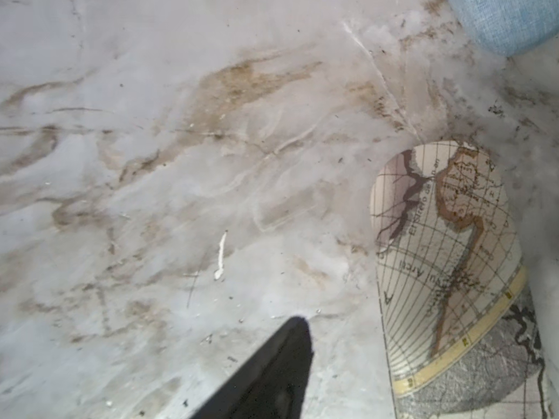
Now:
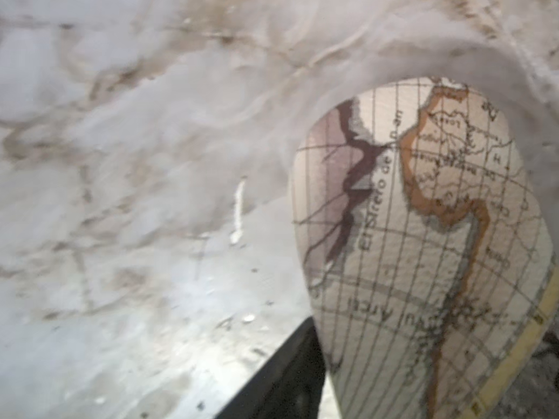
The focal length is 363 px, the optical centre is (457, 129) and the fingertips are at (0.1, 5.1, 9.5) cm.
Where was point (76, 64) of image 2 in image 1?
[111, 157]
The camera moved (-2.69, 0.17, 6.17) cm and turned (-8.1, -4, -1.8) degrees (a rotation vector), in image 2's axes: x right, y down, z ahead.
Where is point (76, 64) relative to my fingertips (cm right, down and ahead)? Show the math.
Same point in image 1: (111, 157)
Lens distortion: small
Without the rotation = (111, 157) rotated by (8.1, 4, 1.8) degrees = (156, 96)
Shift in x = 156 - 76 = 80 px
Pixels from centre = 156 - 457 = -301 px
Depth = (focal length * move right - pixels from centre * move ahead) / shift = (363 * (-2.69) - (-301) * 6.17) / 80 = (-976.47 - (-1857.17)) / 80 = 880.7 / 80 = 11.0 cm
Right of the camera = (x - centre x) * depth / focal length = (76 - 457) * 11.0 / 363 = -11.5 cm
Down from the camera = (y - centre y) * depth / focal length = (64 - 129) * 11.0 / 363 = -2.0 cm
From the fingertips = (right, down, depth) - fingertips = (-11.5, -2.0, 11.0) - (0.1, 5.1, 9.5) = (-11.6, -7.1, 1.5) cm
Between the fingers? no
